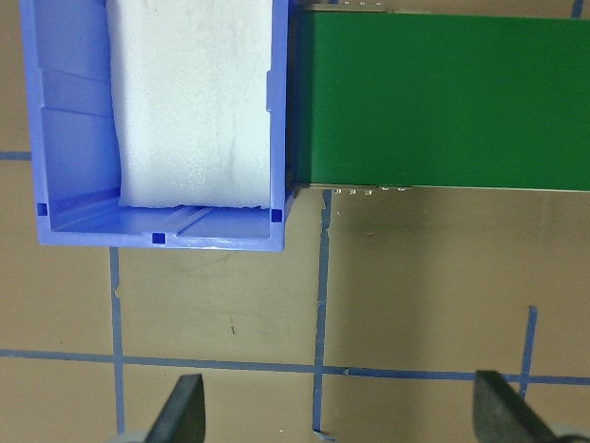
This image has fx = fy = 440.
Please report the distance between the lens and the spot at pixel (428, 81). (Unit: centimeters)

38.6

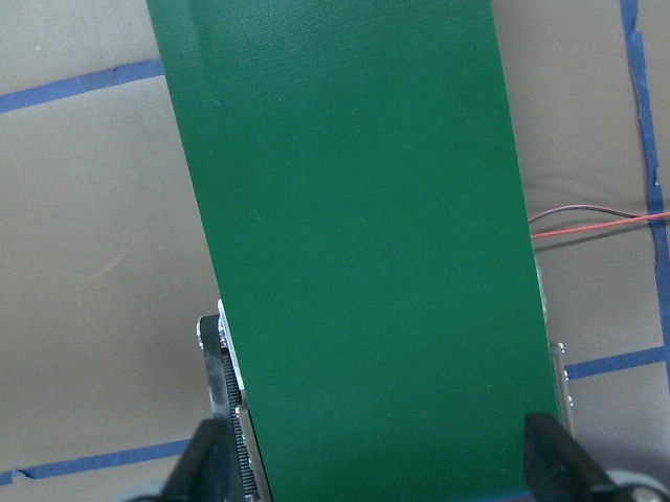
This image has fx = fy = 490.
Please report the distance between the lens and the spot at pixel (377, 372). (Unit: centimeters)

23.7

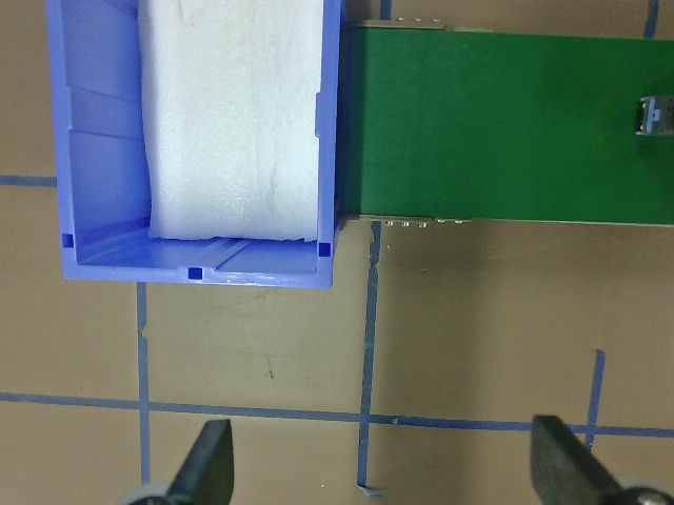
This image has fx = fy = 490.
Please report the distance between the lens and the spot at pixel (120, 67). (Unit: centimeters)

41.2

